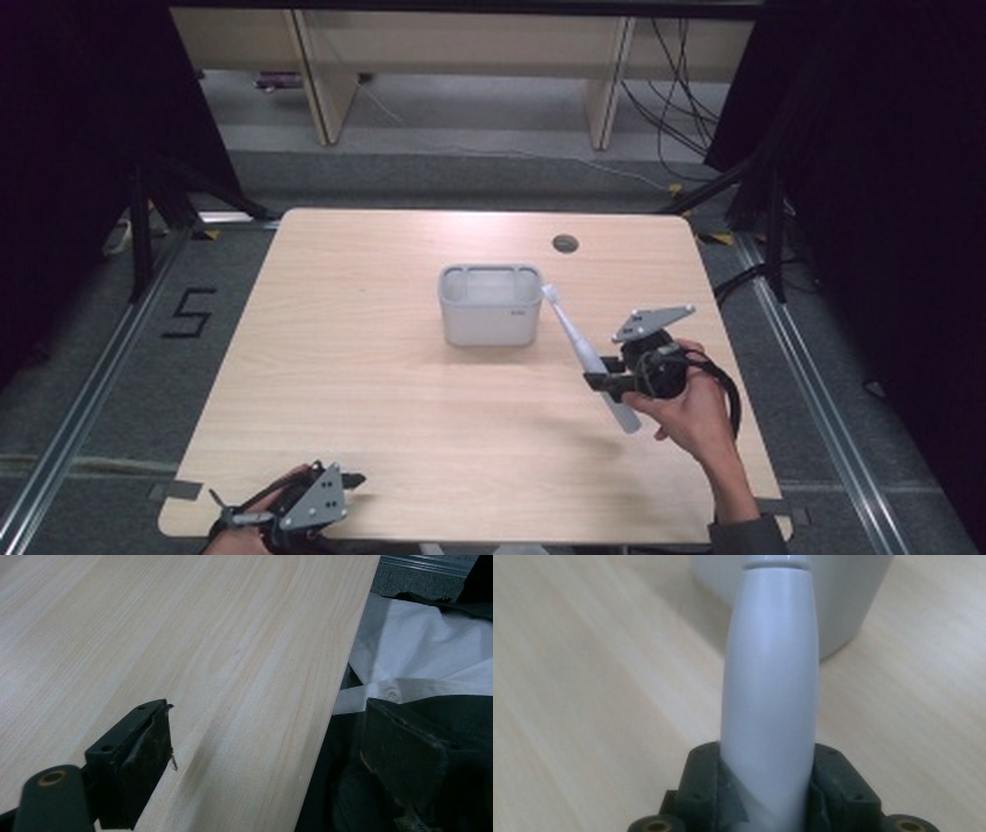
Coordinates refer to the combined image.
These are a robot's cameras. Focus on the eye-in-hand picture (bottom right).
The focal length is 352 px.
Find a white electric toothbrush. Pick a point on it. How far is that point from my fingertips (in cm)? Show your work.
Where the fingertips would meet: at (756, 766), depth: about 11.2 cm
White electric toothbrush: at (767, 715), depth: about 8.0 cm
Ahead = object depth - fingertip depth = 8.0 - 11.2 = -3.2 cm
Right of the fingertips: about 0.0 cm
Down from the fingertips: about -1.4 cm
Straight-line distance = sqrt(ahead^2 + right^2 + down^2) = sqrt((-3.2)^2 + 0.0^2 + (-1.4)^2) = 3.5 cm
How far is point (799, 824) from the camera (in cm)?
8.7
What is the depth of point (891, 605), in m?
0.274
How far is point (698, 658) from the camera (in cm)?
25.4
